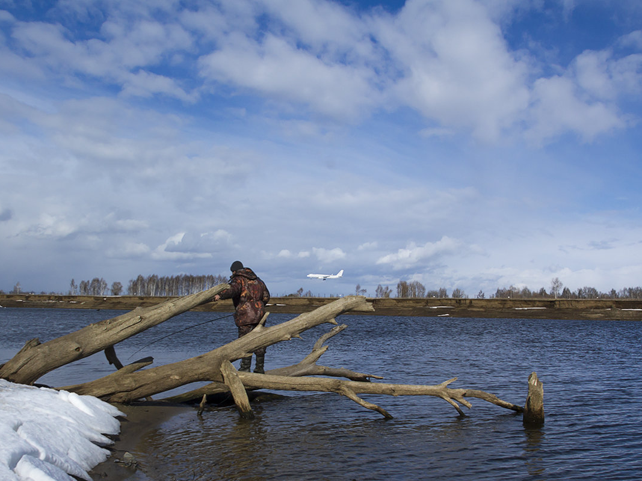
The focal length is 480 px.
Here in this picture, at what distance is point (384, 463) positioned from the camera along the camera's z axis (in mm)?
7034

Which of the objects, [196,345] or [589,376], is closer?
[589,376]

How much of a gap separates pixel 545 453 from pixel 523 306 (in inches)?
2654

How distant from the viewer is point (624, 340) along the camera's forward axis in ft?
105

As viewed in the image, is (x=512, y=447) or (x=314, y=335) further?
(x=314, y=335)

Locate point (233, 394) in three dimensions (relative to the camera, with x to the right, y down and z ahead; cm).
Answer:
(-171, 300, 919)

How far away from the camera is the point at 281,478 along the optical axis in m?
6.35

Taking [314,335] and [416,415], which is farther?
[314,335]

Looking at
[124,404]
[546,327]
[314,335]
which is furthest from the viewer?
[546,327]

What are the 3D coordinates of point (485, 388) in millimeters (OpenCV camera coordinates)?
(4595, 4134, 13378)

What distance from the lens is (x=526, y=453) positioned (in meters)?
7.71

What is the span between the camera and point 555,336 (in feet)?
115

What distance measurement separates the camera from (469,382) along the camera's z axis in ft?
46.9

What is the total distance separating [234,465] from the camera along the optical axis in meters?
6.78

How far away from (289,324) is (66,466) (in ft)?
16.9

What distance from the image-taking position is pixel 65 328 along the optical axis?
38805mm

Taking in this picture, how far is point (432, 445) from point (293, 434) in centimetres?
240

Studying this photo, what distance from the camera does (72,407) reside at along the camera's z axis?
7084 millimetres

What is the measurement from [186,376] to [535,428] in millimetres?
6817

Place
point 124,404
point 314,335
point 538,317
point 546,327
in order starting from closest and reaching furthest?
1. point 124,404
2. point 314,335
3. point 546,327
4. point 538,317

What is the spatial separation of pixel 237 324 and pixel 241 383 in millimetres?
2026

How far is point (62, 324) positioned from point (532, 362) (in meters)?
41.1

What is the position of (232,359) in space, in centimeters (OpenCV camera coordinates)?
(-177, 238, 946)
